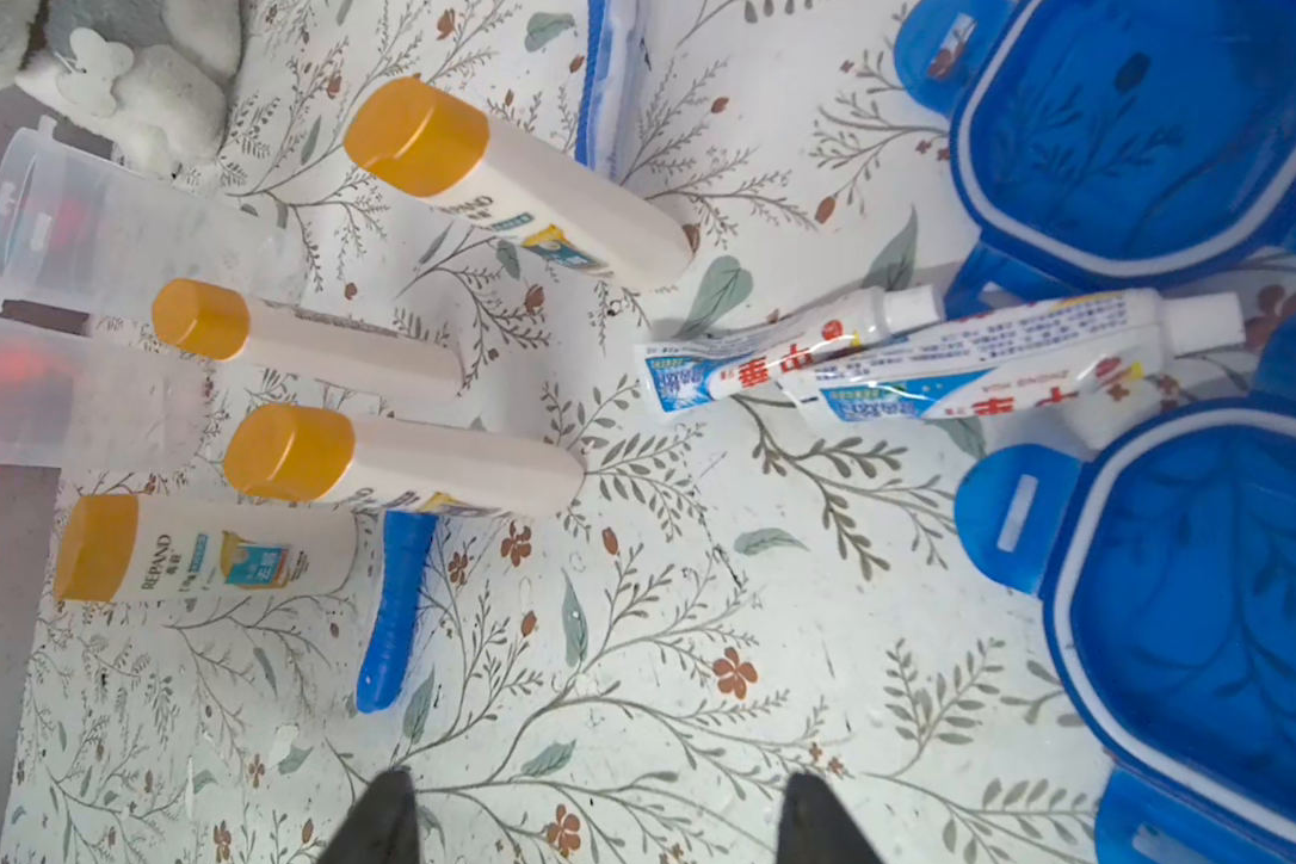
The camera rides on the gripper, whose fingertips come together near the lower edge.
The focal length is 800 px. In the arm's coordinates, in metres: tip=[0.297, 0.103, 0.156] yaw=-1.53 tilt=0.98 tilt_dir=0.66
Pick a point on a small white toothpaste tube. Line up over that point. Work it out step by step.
Small white toothpaste tube: pixel (697, 369)
Going straight down, the gripper lands at: (982, 716)
Offset right in the picture: about -0.068 m
Offset up in the picture: about 0.093 m
Picture right, in the arm's axes = (cos(yaw), sin(yaw)) = (cos(-1.53), sin(-1.53)) = (0.041, -0.999)
Picture up, in the arm's axes = (-sin(yaw), cos(yaw)) = (0.999, 0.041)
Move = offset right * picture right + offset up * picture up = -0.068 * (0.041, -0.999) + 0.093 * (0.999, 0.041) = (0.090, 0.072) m
Target = tip + move = (0.297, 0.103) + (0.090, 0.072) = (0.387, 0.175) m
Distance to move = sqrt(0.090^2 + 0.072^2) = 0.115 m
Already lined up (within 0.02 m)? 0.115 >= 0.02, so no
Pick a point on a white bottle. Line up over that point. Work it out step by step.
White bottle: pixel (451, 155)
Going straight down, the gripper lands at: (982, 716)
Offset right in the picture: about -0.083 m
Offset up in the picture: about 0.128 m
Picture right, in the arm's axes = (cos(yaw), sin(yaw)) = (cos(-1.53), sin(-1.53)) = (0.041, -0.999)
Picture up, in the arm's axes = (-sin(yaw), cos(yaw)) = (0.999, 0.041)
Move = offset right * picture right + offset up * picture up = -0.083 * (0.041, -0.999) + 0.128 * (0.999, 0.041) = (0.124, 0.088) m
Target = tip + move = (0.297, 0.103) + (0.124, 0.088) = (0.421, 0.191) m
Distance to move = sqrt(0.124^2 + 0.088^2) = 0.152 m
Already lined up (within 0.02 m)? 0.152 >= 0.02, so no
